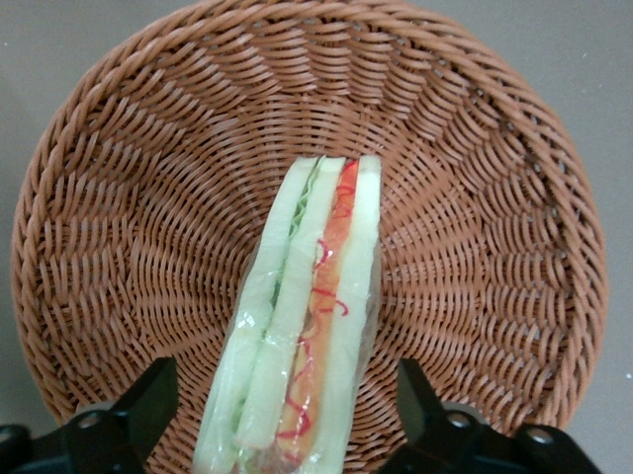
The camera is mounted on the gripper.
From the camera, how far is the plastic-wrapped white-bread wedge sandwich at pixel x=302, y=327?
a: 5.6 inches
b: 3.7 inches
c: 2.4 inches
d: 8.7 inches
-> a: 5.6 inches
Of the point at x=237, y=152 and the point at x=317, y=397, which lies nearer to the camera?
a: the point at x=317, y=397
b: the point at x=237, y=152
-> a: the point at x=317, y=397
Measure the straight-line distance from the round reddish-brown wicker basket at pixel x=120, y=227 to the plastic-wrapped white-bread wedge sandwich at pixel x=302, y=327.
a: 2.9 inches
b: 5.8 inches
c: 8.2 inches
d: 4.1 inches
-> b: 5.8 inches
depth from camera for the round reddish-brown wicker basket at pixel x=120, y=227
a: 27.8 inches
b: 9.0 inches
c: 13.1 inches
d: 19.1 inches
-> b: 9.0 inches
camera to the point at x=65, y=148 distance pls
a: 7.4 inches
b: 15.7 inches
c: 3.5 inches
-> a: 7.4 inches
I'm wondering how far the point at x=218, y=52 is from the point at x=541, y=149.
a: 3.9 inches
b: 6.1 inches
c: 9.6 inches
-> b: 6.1 inches
